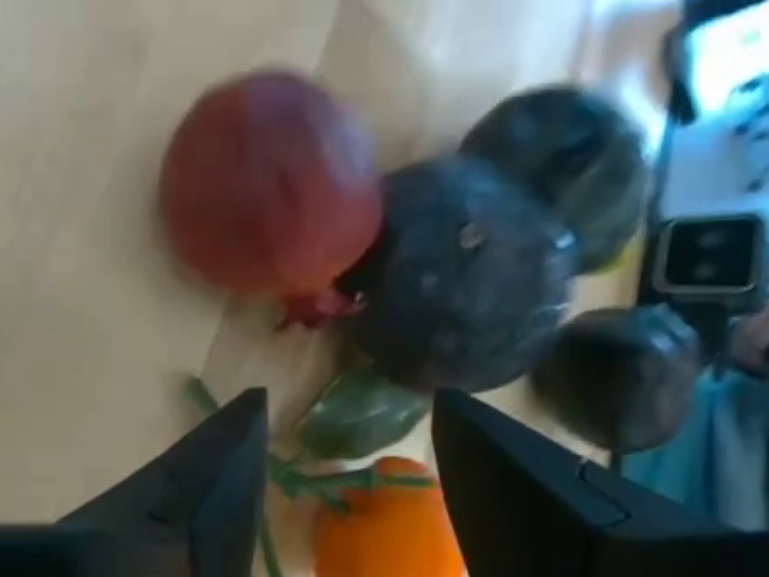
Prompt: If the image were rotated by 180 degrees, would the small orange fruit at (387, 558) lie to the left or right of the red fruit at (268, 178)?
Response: Left

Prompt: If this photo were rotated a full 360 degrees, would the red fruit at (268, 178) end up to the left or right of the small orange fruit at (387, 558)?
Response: Left

